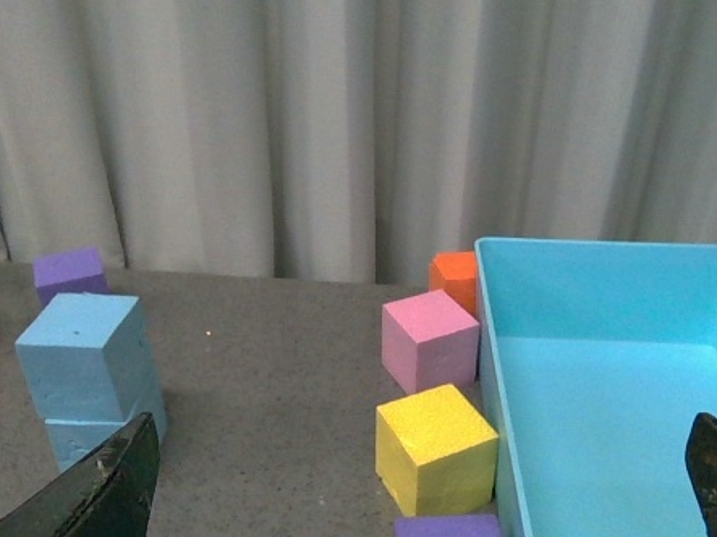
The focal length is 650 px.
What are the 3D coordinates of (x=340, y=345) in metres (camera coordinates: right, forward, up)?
(-0.017, 0.599, -0.072)

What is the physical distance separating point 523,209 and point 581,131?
0.384 feet

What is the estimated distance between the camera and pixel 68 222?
2.269 feet

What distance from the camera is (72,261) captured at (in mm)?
608

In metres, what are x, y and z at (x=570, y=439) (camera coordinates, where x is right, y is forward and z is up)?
(0.160, 0.483, -0.129)

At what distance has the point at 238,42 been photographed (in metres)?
0.598

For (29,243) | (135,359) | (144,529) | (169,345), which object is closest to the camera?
(144,529)

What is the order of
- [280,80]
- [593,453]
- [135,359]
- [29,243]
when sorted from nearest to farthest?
[135,359], [593,453], [280,80], [29,243]

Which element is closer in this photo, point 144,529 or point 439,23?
point 144,529

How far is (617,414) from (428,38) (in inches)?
14.94

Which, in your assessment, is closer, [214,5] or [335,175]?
[214,5]

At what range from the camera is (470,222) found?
2.227 feet

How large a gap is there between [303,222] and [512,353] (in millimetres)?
268

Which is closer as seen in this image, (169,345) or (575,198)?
(169,345)

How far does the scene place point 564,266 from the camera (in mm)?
569

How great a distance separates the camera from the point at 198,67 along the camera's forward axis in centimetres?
59.5

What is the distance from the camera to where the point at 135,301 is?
0.434m

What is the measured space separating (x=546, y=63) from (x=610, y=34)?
78 mm

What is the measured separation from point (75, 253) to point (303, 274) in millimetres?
243

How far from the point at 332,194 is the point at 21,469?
1.225 ft

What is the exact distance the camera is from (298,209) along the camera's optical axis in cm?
70.2

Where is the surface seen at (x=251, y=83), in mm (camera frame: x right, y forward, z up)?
(-102, 621, 177)

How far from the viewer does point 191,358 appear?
1.905ft
